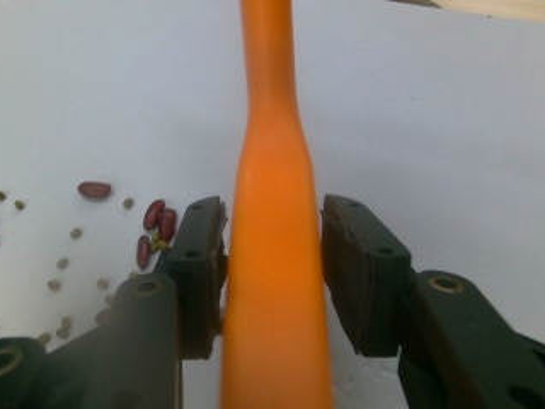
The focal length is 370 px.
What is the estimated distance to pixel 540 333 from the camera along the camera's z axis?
0.145m

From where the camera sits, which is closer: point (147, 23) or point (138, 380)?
point (138, 380)

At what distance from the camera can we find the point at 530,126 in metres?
0.193

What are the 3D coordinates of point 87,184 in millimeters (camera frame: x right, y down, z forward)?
(-94, -10, 181)

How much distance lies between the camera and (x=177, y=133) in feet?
0.656

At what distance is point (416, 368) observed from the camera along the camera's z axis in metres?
0.065

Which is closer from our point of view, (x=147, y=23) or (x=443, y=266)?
(x=443, y=266)

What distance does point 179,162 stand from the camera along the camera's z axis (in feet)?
0.623

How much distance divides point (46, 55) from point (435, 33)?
255mm

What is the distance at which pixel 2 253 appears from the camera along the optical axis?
0.166 meters

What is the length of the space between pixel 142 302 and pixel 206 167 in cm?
13.2

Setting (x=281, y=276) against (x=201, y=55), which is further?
(x=201, y=55)

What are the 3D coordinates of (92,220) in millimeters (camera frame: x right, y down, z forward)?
(-88, 8, 173)

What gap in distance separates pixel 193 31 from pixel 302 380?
0.783ft

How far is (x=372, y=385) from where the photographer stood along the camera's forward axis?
0.136m

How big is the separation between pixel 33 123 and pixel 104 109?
0.045 meters

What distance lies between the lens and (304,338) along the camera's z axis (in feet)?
0.239
